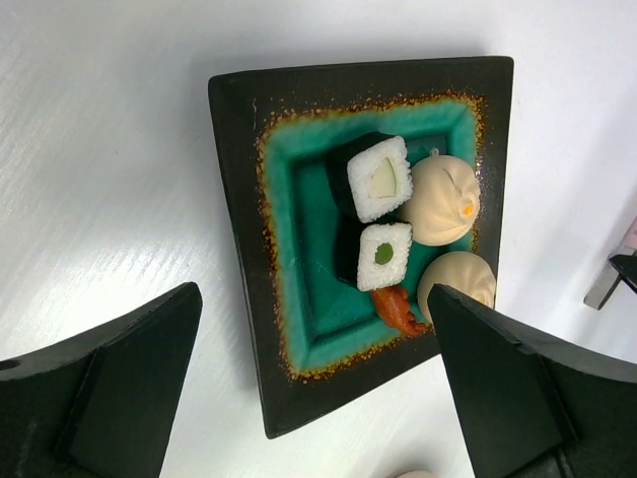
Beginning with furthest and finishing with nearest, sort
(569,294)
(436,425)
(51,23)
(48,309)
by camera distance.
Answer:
(569,294) → (436,425) → (48,309) → (51,23)

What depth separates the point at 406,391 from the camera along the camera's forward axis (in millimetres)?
335

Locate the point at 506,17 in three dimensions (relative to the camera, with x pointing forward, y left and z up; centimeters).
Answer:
(27.3, -13.1, 15.4)

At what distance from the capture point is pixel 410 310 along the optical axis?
0.945ft

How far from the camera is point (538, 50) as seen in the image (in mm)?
298

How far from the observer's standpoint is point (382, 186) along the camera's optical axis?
0.218m

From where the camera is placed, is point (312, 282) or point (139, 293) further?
point (312, 282)

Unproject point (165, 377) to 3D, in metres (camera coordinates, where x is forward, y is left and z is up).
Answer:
(0.116, 0.045, -0.041)

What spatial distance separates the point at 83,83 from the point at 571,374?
0.193 metres

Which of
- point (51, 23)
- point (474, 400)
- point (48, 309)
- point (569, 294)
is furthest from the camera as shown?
point (569, 294)

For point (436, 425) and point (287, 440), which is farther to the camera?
point (436, 425)

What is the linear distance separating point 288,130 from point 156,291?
10.7 centimetres

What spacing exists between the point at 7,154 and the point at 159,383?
0.119m

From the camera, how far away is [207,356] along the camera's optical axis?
230 millimetres

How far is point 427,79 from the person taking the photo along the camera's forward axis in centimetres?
22.9

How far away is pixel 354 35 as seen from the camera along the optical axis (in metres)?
0.218

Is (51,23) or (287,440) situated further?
(287,440)

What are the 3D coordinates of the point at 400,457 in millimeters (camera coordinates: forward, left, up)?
(358, -75, -201)

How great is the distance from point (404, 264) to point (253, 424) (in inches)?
5.76

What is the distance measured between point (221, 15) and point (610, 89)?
0.367 meters

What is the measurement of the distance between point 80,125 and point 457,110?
0.214 metres

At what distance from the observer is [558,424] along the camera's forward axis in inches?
2.78

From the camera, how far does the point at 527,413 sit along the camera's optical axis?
0.267ft
